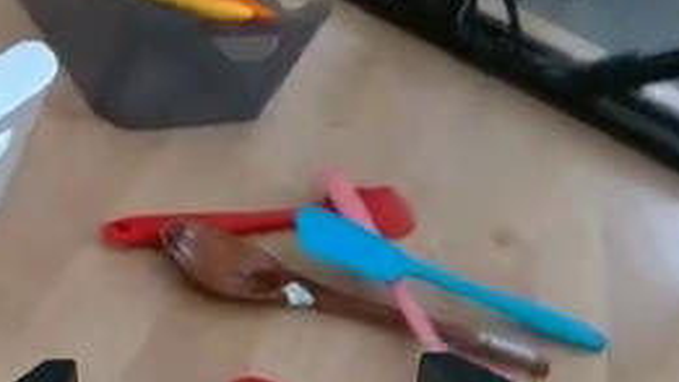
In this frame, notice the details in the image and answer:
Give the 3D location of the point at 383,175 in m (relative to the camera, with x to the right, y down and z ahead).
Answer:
(0.025, -0.009, 0.550)

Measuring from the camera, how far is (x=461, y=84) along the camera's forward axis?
0.696 metres

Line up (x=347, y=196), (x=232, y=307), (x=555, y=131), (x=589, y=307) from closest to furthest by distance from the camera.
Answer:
(x=232, y=307), (x=347, y=196), (x=589, y=307), (x=555, y=131)

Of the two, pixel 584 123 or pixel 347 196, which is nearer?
pixel 347 196

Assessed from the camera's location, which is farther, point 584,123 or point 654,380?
point 584,123

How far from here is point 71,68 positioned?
0.478 m

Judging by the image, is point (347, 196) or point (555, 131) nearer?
point (347, 196)

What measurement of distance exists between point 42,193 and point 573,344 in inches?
12.01

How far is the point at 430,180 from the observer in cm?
57.2

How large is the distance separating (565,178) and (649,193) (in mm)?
80

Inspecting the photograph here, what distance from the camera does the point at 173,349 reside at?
1.194ft

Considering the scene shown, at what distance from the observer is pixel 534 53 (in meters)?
0.752

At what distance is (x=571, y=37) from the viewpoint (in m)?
0.839

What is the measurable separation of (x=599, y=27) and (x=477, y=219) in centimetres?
320.1

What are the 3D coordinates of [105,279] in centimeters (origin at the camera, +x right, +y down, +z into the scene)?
(-10.8, 4.1, 37.6)

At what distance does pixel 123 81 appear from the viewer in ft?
1.457

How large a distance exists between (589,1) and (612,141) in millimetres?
3163

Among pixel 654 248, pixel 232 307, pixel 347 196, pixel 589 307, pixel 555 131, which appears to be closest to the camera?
pixel 232 307

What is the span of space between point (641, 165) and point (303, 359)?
426 mm

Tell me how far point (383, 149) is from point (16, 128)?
11.52 inches

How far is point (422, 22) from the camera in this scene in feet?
2.396

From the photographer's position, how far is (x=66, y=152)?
0.430 meters

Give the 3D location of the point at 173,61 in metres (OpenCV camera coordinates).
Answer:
(-0.089, -0.069, 0.444)
